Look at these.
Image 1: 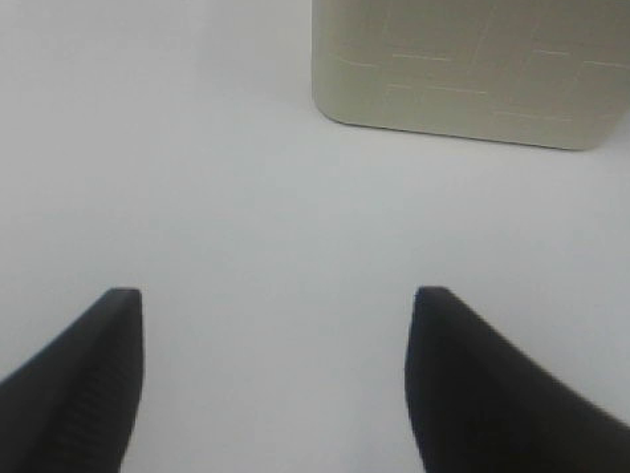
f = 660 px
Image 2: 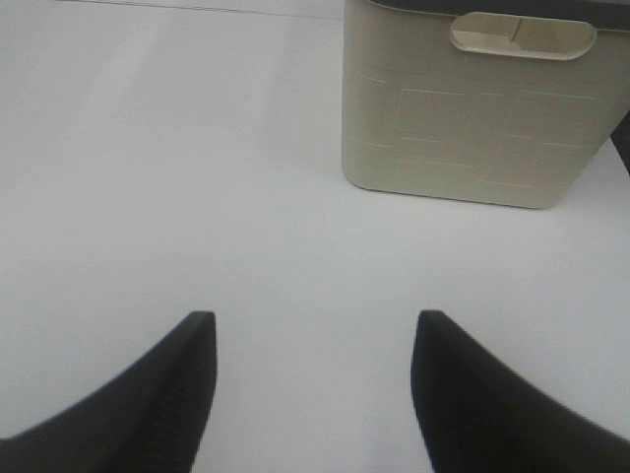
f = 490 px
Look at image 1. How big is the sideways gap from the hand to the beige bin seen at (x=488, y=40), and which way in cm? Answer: Right: 13.1 cm
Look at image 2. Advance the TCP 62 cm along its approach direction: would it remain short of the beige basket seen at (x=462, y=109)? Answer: Nope
